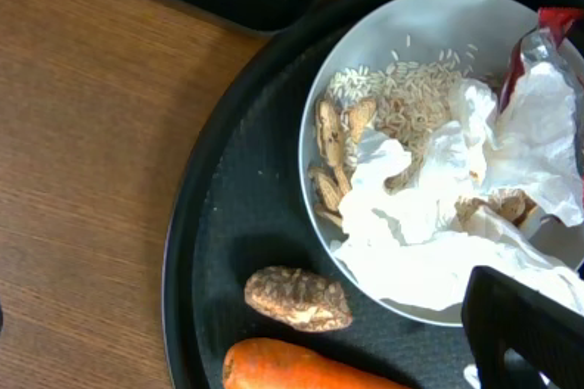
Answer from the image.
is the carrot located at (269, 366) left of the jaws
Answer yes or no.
No.
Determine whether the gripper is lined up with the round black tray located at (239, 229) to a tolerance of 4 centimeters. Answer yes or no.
No.
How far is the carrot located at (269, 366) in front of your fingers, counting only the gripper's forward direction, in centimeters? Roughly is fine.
10
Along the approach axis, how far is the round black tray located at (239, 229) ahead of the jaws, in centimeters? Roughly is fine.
14
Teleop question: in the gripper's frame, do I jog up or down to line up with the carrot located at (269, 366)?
down
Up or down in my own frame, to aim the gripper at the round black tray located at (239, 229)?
down
